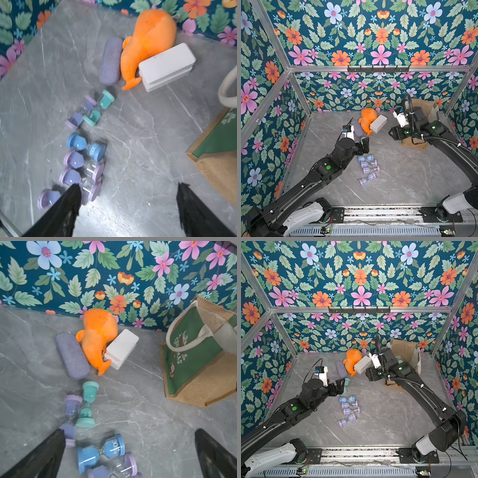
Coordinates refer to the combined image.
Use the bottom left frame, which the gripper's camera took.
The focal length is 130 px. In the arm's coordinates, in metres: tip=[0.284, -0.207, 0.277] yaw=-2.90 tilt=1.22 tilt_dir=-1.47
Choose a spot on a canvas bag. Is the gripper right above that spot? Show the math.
Canvas bag: pixel (213, 382)
Where the gripper would land: (89, 467)
Offset right in the image ≈ 0.291 m
Offset up in the image ≈ 0.177 m
Image right, in the arm's axes = (cos(yaw), sin(yaw)) = (cos(-2.90), sin(-2.90)) = (-0.971, -0.239)
Image up, in the arm's axes = (-sin(yaw), cos(yaw)) = (0.239, -0.971)
Move = offset right × image right + offset up × image up = 0.291 × (-0.971, -0.239) + 0.177 × (0.239, -0.971) = (-0.240, -0.241) m
Goal = tip + move = (0.284, -0.207) + (-0.240, -0.241) = (0.044, -0.448) m
Distance to move = √((-0.240)² + (-0.241)²) = 0.340 m
Lined up (within 0.02 m)? 0.340 ≥ 0.02, so no
